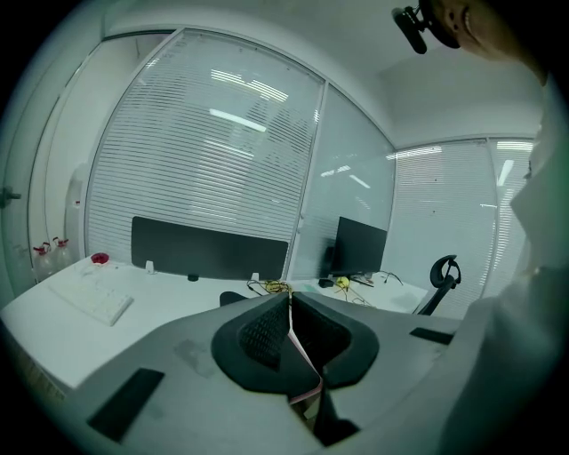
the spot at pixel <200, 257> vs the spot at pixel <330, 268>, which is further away the spot at pixel <330, 268>
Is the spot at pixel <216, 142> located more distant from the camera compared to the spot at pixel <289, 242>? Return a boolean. false
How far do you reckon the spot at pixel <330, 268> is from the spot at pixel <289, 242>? 30 cm
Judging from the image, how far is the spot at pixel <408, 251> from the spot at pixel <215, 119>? 199 cm
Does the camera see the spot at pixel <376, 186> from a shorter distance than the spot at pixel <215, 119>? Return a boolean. false
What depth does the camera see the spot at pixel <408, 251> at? 116 cm
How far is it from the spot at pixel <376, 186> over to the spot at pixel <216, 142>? 138 cm
